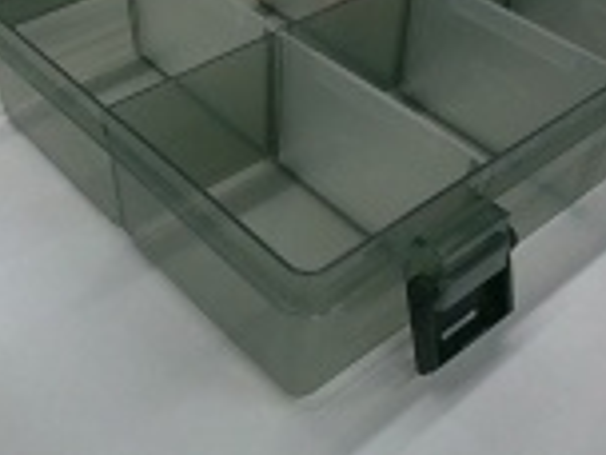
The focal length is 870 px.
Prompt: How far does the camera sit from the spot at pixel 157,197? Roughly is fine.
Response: Roughly 17 cm from the viewpoint.

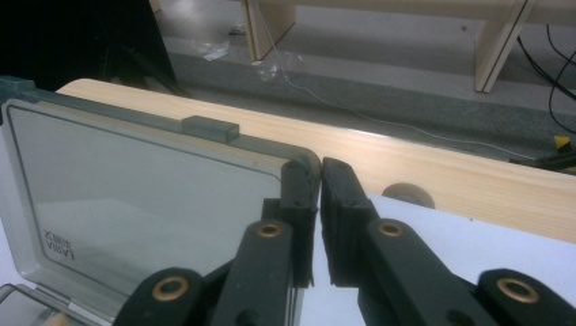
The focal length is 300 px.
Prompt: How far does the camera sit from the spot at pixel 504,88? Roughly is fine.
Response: Roughly 142 cm from the viewpoint.

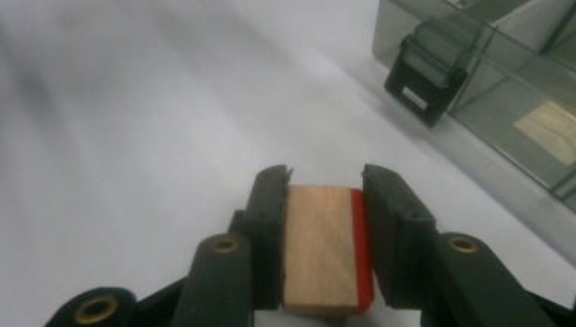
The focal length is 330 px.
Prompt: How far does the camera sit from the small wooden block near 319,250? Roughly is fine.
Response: Roughly 8 cm from the viewpoint.

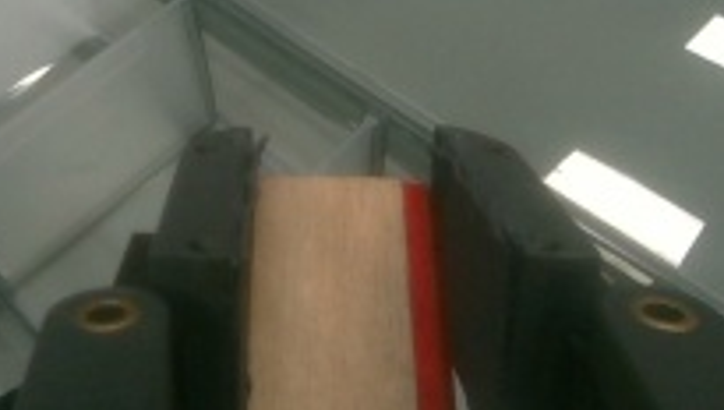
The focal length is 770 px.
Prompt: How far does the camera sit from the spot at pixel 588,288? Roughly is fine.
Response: Roughly 8 cm from the viewpoint.

